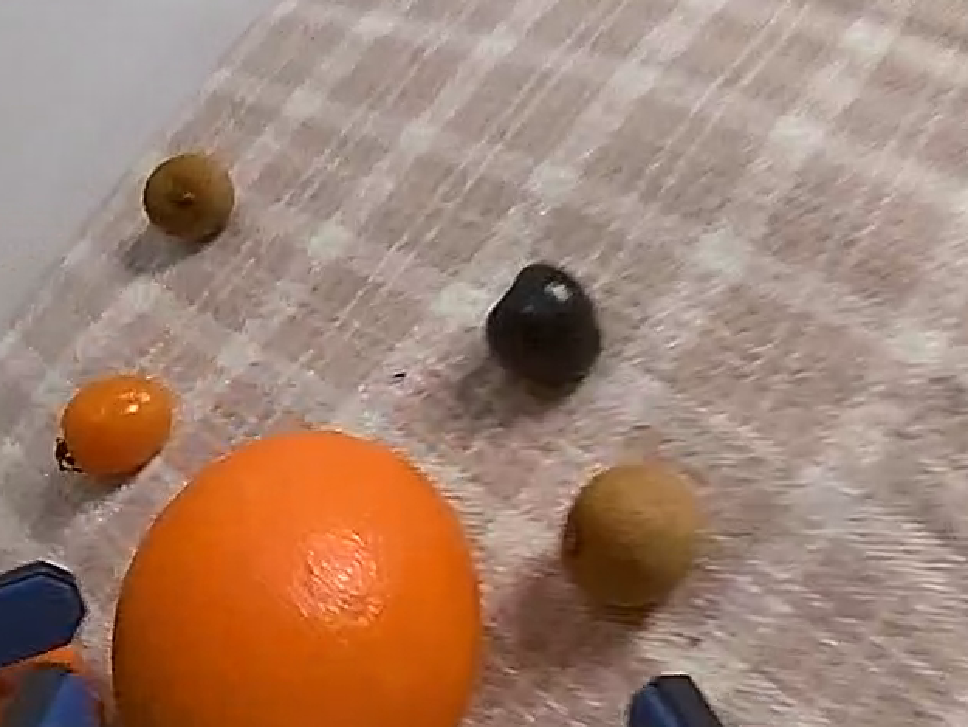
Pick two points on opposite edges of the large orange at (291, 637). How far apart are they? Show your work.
True size: about 6.1 cm
Edges: (115, 633), (481, 642)
Apparent size = sqrt((481 - 115)^2 + (642 - 633)^2) = 366 px
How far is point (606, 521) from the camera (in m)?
0.160
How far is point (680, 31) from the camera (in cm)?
22.9
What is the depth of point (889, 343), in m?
0.168
